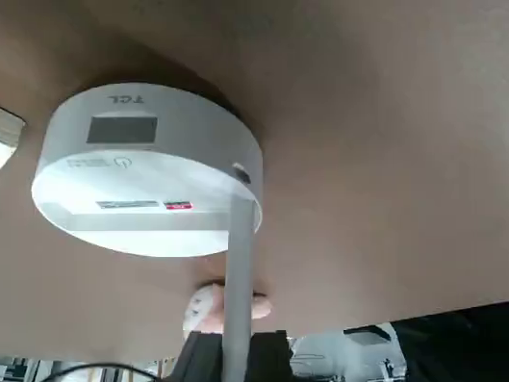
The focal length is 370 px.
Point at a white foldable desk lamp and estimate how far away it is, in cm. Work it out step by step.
Location: (149, 171)
Edge pixels: (37, 169), (262, 169)
Size in the image = 262 - 37 = 225 px
True size ~ 10.5 cm
Depth = focal length * true size / size in the image = 370 * 10.5 / 225 = 17.3 cm
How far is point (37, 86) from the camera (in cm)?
18.1
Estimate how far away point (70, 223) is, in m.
0.209
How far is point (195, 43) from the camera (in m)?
0.161
